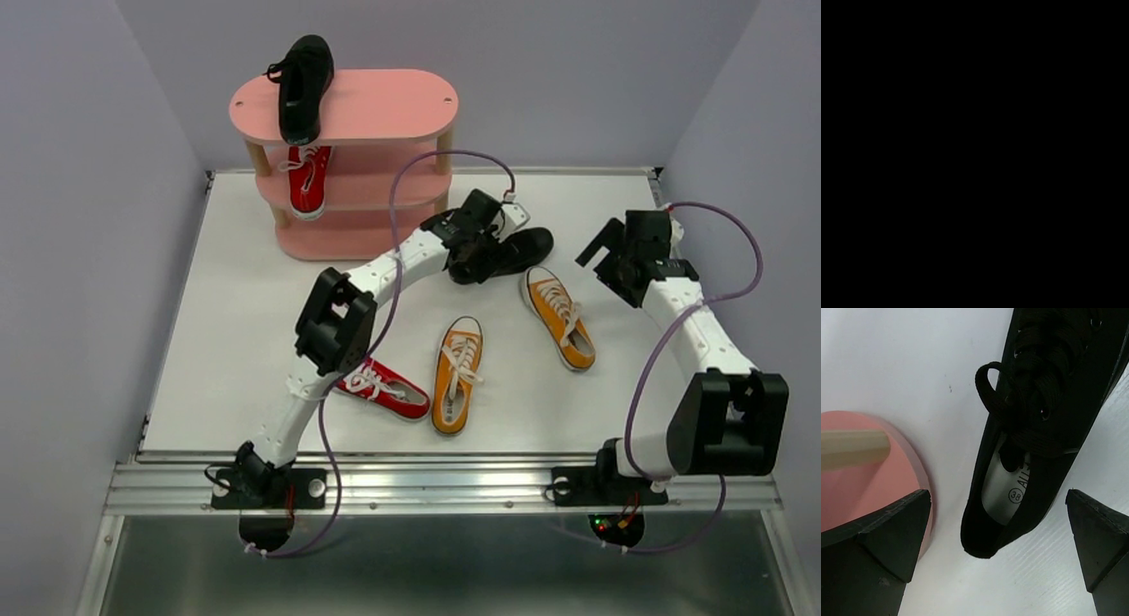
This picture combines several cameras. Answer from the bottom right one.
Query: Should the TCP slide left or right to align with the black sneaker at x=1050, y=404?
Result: In the photo, the black sneaker at x=1050, y=404 is found to the right of the gripper.
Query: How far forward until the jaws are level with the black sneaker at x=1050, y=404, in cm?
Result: Along the gripper's pointing direction, the black sneaker at x=1050, y=404 lies ahead of the fingertips by 2.5 cm.
